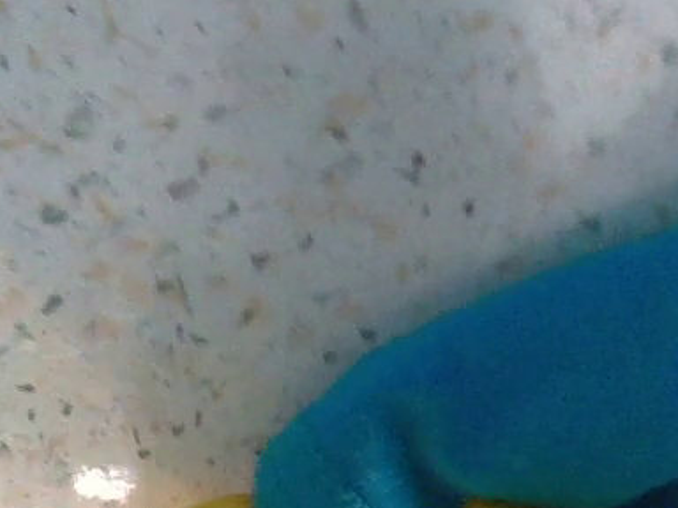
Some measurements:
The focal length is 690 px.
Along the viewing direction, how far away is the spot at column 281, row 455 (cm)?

around 8.8 cm

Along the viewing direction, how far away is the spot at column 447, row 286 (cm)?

around 8.4 cm

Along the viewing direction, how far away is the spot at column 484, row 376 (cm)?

around 8.3 cm

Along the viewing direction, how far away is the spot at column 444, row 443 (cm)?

around 8.5 cm

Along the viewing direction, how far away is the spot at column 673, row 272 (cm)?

around 8.0 cm

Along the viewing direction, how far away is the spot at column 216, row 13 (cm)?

around 7.8 cm

